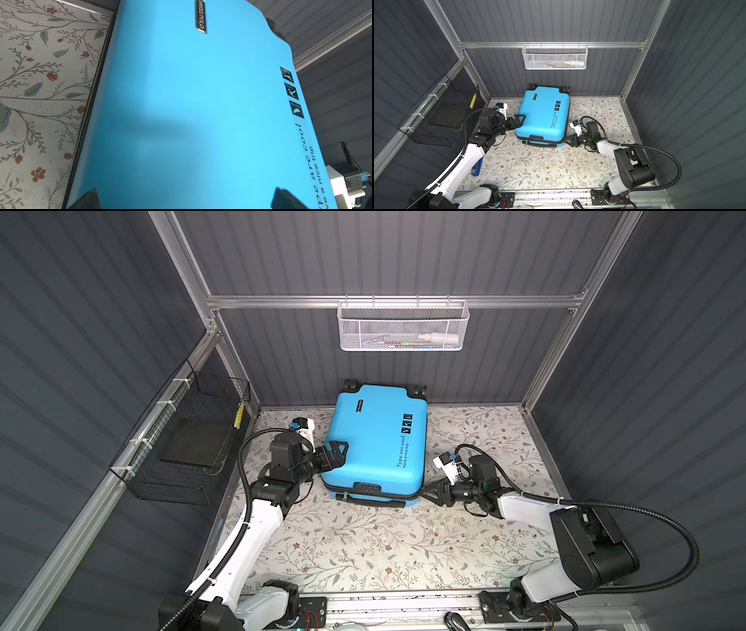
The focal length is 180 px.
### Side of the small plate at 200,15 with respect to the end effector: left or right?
right

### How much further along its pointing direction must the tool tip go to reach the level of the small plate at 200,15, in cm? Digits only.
18.8

